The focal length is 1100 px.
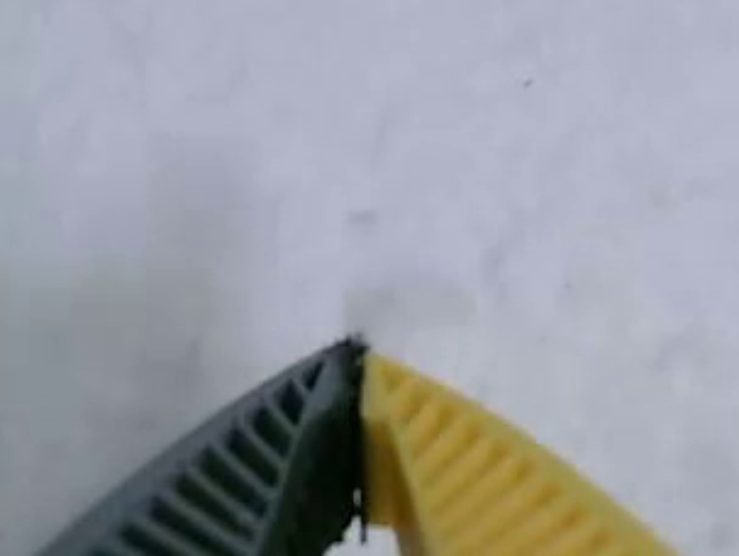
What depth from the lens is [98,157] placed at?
167mm

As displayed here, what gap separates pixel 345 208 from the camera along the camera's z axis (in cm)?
16.5

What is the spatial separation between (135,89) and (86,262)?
0.028 metres

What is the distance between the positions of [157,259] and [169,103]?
25mm

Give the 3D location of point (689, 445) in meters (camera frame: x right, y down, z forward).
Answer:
(0.045, 0.024, 0.158)

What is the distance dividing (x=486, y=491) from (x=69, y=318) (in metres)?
0.079

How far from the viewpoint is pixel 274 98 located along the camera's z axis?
169 millimetres

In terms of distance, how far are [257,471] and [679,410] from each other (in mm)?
73

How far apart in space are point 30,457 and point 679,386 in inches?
3.61

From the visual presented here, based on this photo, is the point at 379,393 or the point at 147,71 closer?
the point at 379,393

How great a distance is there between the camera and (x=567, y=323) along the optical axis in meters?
0.161

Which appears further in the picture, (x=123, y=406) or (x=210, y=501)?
(x=123, y=406)

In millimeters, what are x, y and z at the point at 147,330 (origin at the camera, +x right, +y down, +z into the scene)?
(-32, 7, 162)

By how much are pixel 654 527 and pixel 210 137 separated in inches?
3.37

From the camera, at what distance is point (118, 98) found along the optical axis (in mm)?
169

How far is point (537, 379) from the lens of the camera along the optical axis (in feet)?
0.524

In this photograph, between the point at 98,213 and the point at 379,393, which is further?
the point at 98,213

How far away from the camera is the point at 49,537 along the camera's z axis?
15.6 cm

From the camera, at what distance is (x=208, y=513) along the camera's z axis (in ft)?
0.342

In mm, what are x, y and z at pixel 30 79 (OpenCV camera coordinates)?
(-52, -31, 170)

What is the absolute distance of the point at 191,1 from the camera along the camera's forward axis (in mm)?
173
